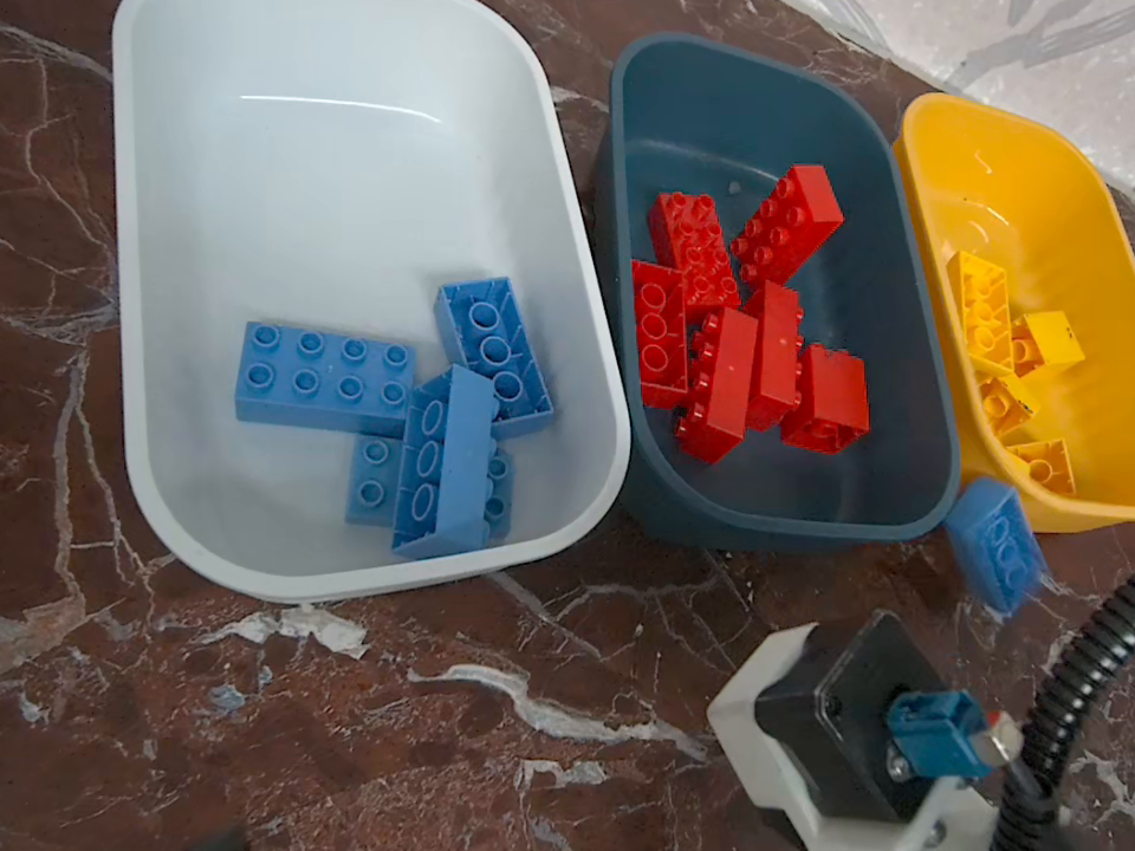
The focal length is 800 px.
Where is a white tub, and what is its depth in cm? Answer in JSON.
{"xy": [309, 123], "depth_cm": 36.9}
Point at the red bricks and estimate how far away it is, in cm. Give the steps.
Pixel: (738, 344)
Edge pixels: (706, 461), (736, 310)
Apparent size = √((736 − 706)² + (461 − 310)²) = 154 px
Real size ≈ 7.0 cm
Distance = focal length × real size ÷ apparent size = 800 × 7.0 ÷ 154 = 36.4 cm
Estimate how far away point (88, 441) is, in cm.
29.0
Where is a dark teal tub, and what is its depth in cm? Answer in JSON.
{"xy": [738, 110], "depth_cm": 44.2}
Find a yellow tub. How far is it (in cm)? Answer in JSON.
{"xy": [1019, 171], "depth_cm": 51.8}
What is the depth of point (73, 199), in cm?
32.1
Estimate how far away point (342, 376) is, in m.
0.312
